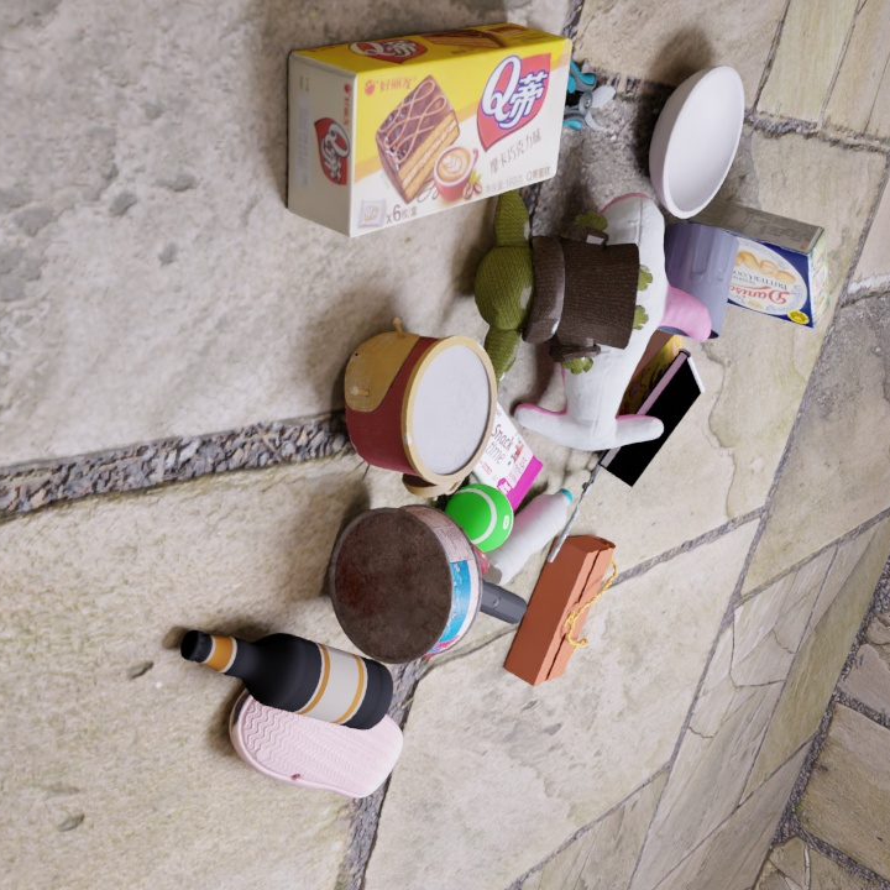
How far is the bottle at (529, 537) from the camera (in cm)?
119.3
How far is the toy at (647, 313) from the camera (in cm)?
109.6
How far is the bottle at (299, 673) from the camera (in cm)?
90.5
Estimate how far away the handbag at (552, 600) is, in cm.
135.0
